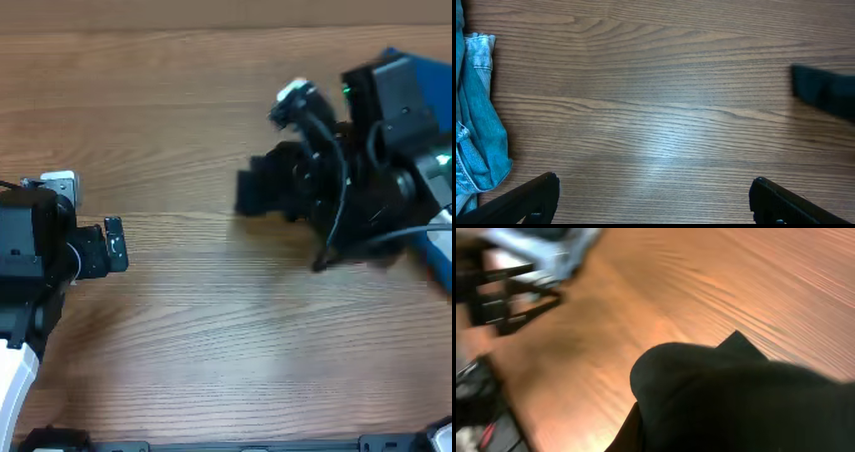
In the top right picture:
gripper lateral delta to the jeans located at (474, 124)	188 mm to the left.
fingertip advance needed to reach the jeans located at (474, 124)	110 mm.
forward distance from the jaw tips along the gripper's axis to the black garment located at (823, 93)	198 mm.
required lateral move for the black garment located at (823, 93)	Right.
